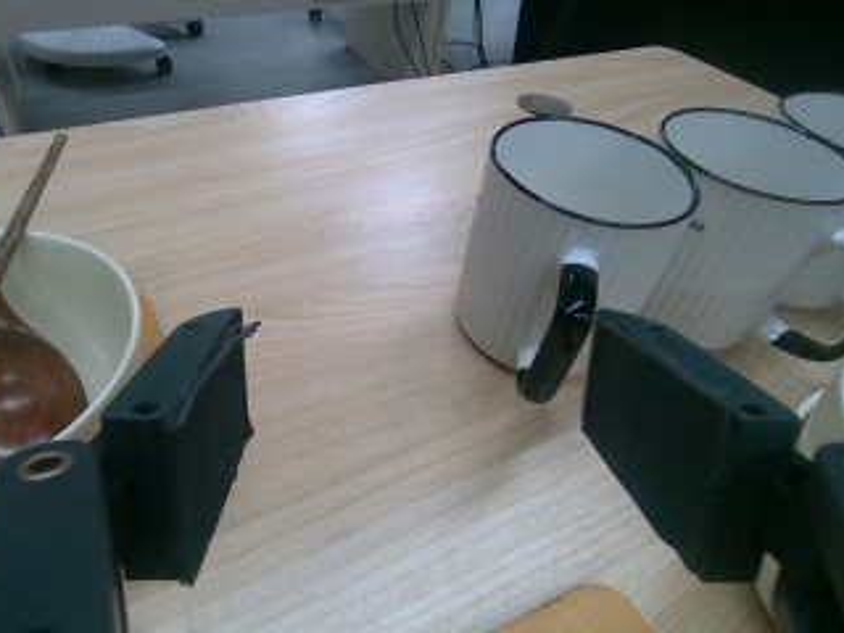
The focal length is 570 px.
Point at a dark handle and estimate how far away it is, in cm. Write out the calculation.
Position in the image: (539, 378)
Opposite edges: (533, 398), (589, 267)
Size in pixels = sqrt((589 - 533)**2 + (398 - 267)**2) = 142 px
True size ~ 5.6 cm
Depth = focal length * true size / size in pixels = 570 * 5.6 / 142 = 22.5 cm
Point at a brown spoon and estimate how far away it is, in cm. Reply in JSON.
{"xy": [25, 399], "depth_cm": 19.9}
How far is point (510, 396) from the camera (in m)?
0.270
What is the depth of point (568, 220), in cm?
21.2
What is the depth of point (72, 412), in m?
0.208
